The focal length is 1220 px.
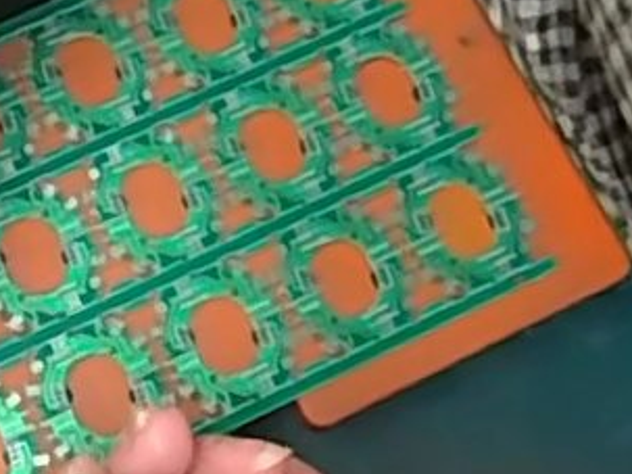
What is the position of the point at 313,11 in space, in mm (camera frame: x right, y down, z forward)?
(-1, -60, 329)

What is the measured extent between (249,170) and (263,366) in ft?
0.167

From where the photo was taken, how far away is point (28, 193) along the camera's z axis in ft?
0.995

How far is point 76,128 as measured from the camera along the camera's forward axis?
0.310 m

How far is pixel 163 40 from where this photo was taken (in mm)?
321

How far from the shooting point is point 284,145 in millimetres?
319

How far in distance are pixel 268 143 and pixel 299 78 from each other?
0.020 meters

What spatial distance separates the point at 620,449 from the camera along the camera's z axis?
32.9 centimetres

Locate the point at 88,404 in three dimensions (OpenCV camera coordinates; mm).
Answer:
(-55, 41, 293)

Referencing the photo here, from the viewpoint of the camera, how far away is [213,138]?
0.316 m

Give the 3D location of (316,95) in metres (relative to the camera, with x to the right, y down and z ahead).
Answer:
(-0.001, -0.037, 0.323)

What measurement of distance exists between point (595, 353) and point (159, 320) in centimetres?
11.7

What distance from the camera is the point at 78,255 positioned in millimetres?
302

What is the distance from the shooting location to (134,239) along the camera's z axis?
305 mm

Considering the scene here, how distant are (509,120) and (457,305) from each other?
0.053 m

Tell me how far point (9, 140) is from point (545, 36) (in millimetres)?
158

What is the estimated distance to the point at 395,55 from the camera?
0.330 m
